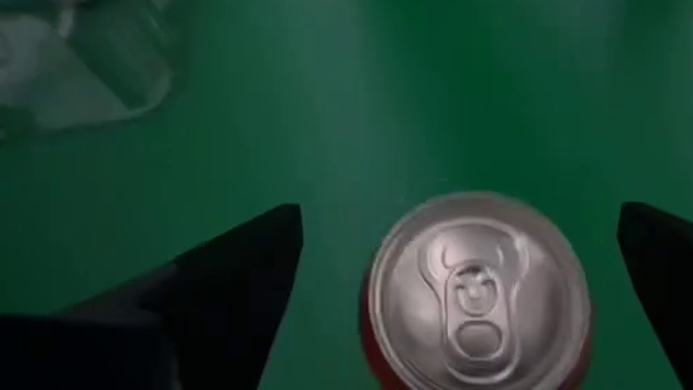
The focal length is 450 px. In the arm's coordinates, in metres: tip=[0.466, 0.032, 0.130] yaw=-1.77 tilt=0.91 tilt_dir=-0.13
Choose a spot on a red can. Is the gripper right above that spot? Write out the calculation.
Red can: at (476, 291)
Where the gripper would land: (451, 230)
Error right in the image ≈ 0.004 m
Error up in the image ≈ -0.015 m
Image right, in the arm's axes = (cos(yaw), sin(yaw)) = (cos(-1.77), sin(-1.77)) = (-0.198, -0.980)
Image up, in the arm's axes = (-sin(yaw), cos(yaw)) = (0.980, -0.198)
Move = error right × image right + error up × image up = 0.004 × (-0.198, -0.980) + (-0.015) × (0.980, -0.198) = (-0.015, -0.001) m
Goal = tip + move = (0.466, 0.032) + (-0.015, -0.001) = (0.451, 0.031) m
Distance to move = √((-0.015)² + (-0.001)²) = 0.015 m
Lined up (within 0.02 m)? 0.015 < 0.02, so yes
